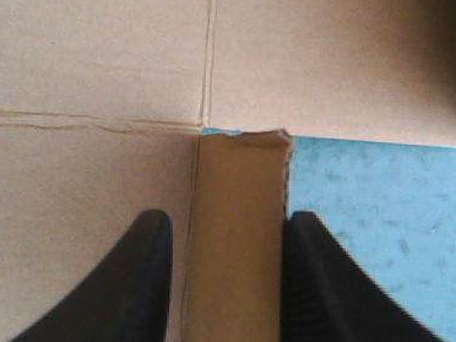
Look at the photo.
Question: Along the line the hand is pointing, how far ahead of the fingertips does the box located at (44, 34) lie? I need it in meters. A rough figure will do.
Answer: About 0.08 m along the axis.

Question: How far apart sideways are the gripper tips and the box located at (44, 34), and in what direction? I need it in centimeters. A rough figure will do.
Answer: Close to 6 cm left.

